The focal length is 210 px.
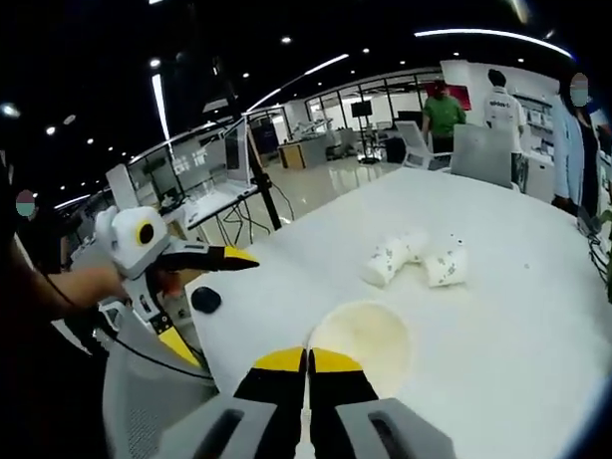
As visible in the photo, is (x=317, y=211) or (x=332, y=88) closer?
(x=317, y=211)

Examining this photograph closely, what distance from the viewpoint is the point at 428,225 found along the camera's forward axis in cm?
52.1

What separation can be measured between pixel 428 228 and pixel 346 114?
18.893 feet

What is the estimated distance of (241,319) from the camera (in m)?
0.390

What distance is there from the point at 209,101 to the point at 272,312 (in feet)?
17.666

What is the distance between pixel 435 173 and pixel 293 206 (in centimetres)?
225.9

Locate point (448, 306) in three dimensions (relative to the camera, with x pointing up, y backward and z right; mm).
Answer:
(-129, -290, 252)

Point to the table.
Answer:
(503, 368)

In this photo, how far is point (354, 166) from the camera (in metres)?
4.298

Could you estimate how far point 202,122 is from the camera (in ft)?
16.861

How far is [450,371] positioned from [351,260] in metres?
0.326

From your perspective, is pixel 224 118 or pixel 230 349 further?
pixel 224 118

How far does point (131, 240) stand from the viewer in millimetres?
174

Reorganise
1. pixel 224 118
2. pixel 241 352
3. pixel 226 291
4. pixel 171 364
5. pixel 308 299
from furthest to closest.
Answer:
1. pixel 224 118
2. pixel 226 291
3. pixel 308 299
4. pixel 241 352
5. pixel 171 364

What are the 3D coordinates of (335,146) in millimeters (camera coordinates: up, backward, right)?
(2158, -5123, 754)

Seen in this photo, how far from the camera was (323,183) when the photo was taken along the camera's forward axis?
366.0cm

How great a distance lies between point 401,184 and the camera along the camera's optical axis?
33.01 inches

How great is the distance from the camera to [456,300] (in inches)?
11.56
